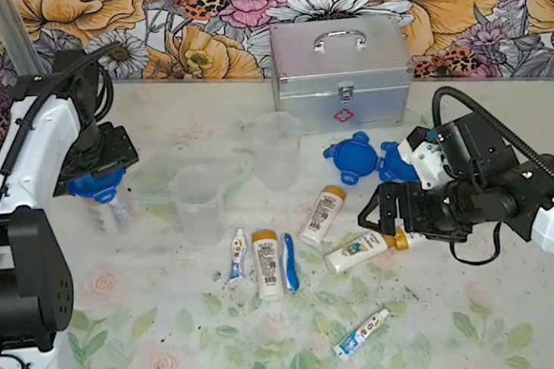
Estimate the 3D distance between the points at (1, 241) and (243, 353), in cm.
45.8
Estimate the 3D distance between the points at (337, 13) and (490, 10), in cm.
30.4
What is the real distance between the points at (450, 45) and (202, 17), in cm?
51.9
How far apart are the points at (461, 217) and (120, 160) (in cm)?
47.4
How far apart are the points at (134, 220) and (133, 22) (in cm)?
40.7
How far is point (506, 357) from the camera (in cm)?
87.0
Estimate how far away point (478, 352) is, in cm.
87.7
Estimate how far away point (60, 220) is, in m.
1.025
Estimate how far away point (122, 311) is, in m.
0.917
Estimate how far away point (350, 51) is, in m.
1.086
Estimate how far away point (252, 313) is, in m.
0.912
